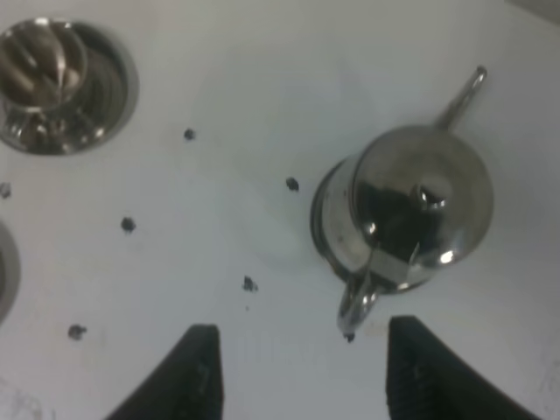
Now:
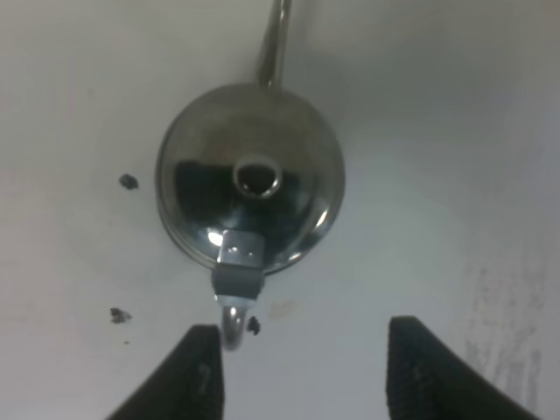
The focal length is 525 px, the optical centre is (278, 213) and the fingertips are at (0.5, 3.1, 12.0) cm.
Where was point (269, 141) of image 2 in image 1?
[447, 172]
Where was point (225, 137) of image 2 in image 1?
[415, 160]
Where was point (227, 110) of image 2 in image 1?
[420, 141]
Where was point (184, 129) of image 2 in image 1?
[384, 146]
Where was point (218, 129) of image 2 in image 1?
[410, 153]
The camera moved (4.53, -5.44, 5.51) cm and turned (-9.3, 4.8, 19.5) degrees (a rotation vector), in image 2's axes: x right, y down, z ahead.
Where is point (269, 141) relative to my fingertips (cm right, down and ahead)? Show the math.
In image 1: (447, 172)
Lens distortion: small
Without the rotation = (447, 172) rotated by (9.3, -4.8, -19.5) degrees = (367, 40)
Parallax in y = 40 − 141 = -101 px
Pixels from centre = 40 − 213 = -173 px
Depth = (focal length × move down − pixels from centre × move ahead) / parallax = (525 × (-5.44) − (-173) × 5.51) / (-101) = (-2856 − (-953.23)) / (-101) = -1902.77 / (-101) = 18.8 cm
Right of the camera = (x − centre x) × depth / focal length = (269 − 278) × 18.8 / 525 = -0.3 cm
Down from the camera = (y − centre y) × depth / focal length = (141 − 213) × 18.8 / 525 = -2.6 cm
From the fingertips = (right, down, depth) − fingertips = (-0.3, -2.6, 18.8) − (0.5, 3.1, 12.0) = (-0.8, -5.7, 6.8) cm
Would closing now pinch that exact spot? no
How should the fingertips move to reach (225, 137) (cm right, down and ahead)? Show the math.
In image 1: (415, 160)
Lens distortion: small
Without the rotation = (415, 160) rotated by (9.3, -4.8, -19.5) degrees = (333, 38)
Parallax in x = 333 − 225 = 108 px
Pixels from centre = 333 − 278 = 55 px
Depth = (focal length × move right − pixels from centre × move ahead) / parallax = (525 × 4.53 − 55 × 5.51) / 108 = (2378.25 − 303.05) / 108 = 2075.2 / 108 = 19.2 cm
Right of the camera = (x − centre x) × depth / focal length = (225 − 278) × 19.2 / 525 = -1.9 cm
Down from the camera = (y − centre y) × depth / focal length = (137 − 213) × 19.2 / 525 = -2.8 cm
From the fingertips = (right, down, depth) − fingertips = (-1.9, -2.8, 19.2) − (0.5, 3.1, 12.0) = (-2.4, -5.9, 7.2) cm
Would closing now pinch that exact spot? no
